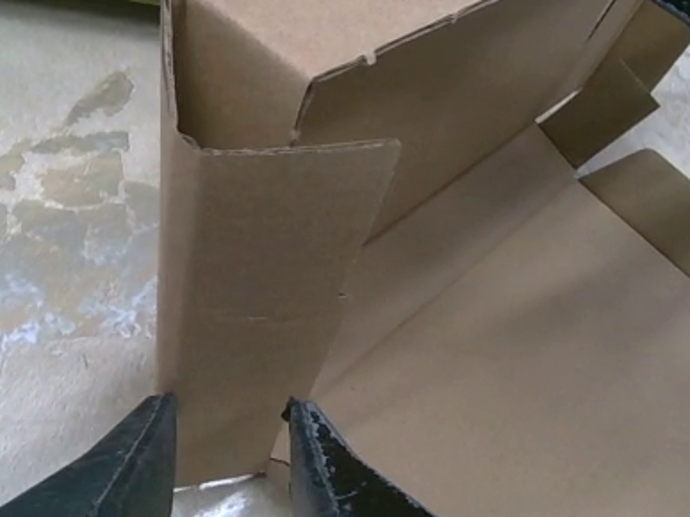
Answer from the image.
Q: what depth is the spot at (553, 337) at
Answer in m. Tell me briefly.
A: In camera coordinates, the spot at (553, 337) has a depth of 0.256 m.
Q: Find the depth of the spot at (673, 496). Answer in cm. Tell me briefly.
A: In camera coordinates, the spot at (673, 496) has a depth of 23.8 cm.
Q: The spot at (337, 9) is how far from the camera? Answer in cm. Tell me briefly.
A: In this image, the depth of the spot at (337, 9) is roughly 10.8 cm.
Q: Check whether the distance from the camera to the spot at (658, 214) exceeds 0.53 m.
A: no
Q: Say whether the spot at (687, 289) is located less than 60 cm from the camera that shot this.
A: yes
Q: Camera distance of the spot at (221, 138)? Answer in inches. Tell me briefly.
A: From the viewpoint of this photo, the spot at (221, 138) is 4.5 in away.
